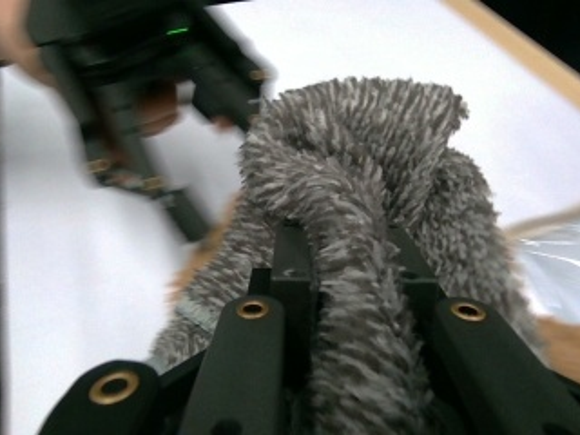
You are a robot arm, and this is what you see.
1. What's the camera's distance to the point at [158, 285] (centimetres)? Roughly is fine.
Approx. 25 centimetres.
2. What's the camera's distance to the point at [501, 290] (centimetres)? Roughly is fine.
Approx. 10 centimetres.
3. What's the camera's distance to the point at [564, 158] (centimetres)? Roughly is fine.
Approx. 34 centimetres.
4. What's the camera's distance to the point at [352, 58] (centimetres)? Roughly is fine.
Approx. 41 centimetres.
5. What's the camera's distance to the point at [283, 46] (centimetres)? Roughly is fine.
Approx. 42 centimetres.
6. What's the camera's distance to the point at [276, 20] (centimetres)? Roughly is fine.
Approx. 45 centimetres.
